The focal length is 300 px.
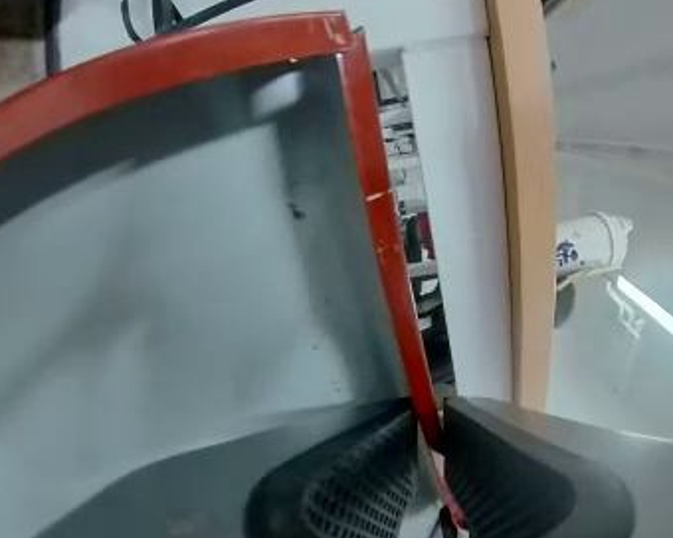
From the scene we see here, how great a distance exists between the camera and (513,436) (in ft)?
0.224

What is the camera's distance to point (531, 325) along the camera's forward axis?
16.7 centimetres

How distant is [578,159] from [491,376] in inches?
213.31

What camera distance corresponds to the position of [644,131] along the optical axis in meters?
2.106

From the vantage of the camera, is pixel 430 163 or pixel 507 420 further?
pixel 430 163

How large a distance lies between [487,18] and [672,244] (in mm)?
3970

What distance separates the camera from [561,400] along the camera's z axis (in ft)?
9.693

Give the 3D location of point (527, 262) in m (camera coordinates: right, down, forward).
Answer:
(0.109, -0.003, 0.149)

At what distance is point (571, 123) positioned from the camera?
11.915 ft

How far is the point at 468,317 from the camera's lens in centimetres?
18.8

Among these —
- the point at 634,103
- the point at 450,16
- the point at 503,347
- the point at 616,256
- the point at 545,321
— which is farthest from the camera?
the point at 634,103

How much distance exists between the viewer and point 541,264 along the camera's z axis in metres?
0.148

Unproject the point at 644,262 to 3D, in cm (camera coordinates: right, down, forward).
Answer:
(371.1, -2.7, 242.4)

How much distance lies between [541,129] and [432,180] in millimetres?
66

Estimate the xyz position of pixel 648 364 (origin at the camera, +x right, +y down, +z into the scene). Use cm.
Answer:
(355.6, 126.5, 223.2)

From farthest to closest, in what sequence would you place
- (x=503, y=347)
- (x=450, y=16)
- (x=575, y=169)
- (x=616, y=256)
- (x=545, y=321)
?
(x=575, y=169) → (x=616, y=256) → (x=503, y=347) → (x=545, y=321) → (x=450, y=16)

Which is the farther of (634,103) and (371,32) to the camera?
(634,103)

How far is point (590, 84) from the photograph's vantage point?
2877 mm

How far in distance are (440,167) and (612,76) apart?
485.9cm

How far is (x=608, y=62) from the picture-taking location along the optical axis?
93.90 inches

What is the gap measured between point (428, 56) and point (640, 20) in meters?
4.579

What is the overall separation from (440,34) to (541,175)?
92mm

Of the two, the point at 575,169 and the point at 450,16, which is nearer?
the point at 450,16
